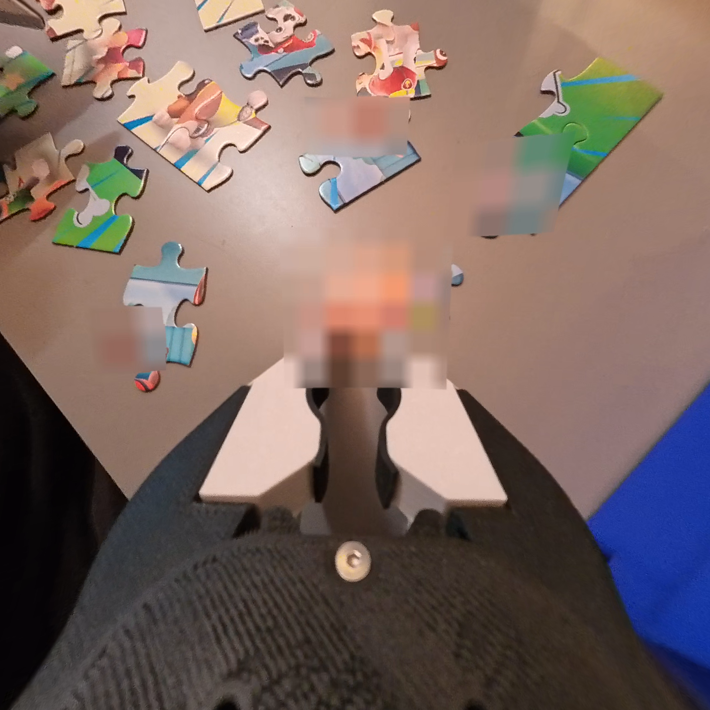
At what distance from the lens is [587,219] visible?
0.523ft

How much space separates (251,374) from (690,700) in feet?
0.628

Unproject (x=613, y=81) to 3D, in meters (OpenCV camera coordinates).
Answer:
(0.151, -0.159, 0.174)

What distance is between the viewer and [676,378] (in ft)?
0.463

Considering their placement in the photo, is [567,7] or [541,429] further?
[567,7]

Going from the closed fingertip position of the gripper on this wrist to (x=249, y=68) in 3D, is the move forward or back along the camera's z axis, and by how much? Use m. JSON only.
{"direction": "forward", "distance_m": 0.043}

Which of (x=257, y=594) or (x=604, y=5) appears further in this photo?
(x=604, y=5)

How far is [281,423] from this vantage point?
0.265 ft

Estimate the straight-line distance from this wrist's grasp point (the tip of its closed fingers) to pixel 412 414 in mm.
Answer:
77

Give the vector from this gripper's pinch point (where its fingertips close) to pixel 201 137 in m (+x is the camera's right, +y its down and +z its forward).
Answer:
(-0.097, -0.123, 0.035)

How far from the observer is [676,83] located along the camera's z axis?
0.170m

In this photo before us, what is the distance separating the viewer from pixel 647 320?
147 mm

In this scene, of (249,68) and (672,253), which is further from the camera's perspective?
(249,68)

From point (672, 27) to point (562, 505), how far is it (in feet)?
0.959

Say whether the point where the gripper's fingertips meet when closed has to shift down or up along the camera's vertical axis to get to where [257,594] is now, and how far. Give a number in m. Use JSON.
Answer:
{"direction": "down", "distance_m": 0.051}

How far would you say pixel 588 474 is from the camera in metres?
0.136

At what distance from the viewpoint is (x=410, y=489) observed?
0.226ft

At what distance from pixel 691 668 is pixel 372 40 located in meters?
0.311

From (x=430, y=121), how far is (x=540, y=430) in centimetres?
18.5

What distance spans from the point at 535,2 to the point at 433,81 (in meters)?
0.085

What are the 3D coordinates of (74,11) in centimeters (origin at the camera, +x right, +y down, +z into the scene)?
(-20.4, -25.0, 21.7)

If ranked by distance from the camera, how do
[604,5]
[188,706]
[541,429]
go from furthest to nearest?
1. [604,5]
2. [541,429]
3. [188,706]

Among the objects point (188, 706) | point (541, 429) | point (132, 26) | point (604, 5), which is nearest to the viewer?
point (188, 706)

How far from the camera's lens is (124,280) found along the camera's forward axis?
17.3cm

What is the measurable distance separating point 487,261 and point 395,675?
165mm

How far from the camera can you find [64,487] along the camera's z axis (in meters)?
0.205

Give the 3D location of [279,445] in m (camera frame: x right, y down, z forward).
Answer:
(-0.019, 0.023, 0.075)
